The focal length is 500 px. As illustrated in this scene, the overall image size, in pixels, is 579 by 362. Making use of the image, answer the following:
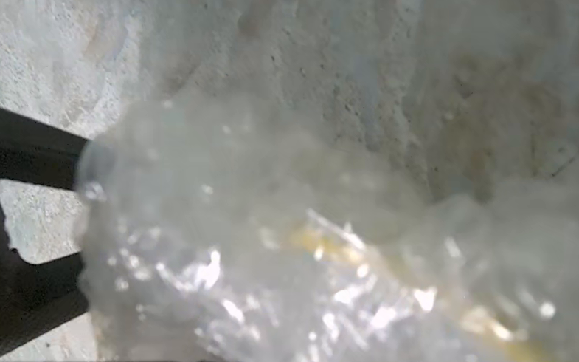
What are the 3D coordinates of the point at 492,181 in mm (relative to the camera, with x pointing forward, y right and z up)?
(103, 43, 0)

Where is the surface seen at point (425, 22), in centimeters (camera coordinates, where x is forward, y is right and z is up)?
(11.2, 3.0, 3.1)

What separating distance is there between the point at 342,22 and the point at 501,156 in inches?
1.98

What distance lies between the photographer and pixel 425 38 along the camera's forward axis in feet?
0.37

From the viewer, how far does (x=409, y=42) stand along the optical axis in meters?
0.11

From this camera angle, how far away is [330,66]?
0.424 ft

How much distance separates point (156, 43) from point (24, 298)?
89mm

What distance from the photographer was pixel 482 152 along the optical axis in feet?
0.34

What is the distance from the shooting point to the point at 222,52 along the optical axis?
0.16m

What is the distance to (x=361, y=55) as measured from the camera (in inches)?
4.85

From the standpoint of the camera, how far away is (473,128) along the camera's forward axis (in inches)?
4.14

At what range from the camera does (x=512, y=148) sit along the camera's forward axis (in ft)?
0.33

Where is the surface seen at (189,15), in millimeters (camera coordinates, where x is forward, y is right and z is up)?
(166, -31, 47)

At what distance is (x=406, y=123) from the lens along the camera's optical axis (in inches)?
4.56

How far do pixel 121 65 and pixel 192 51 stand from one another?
4.3cm

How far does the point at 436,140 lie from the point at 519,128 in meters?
0.02
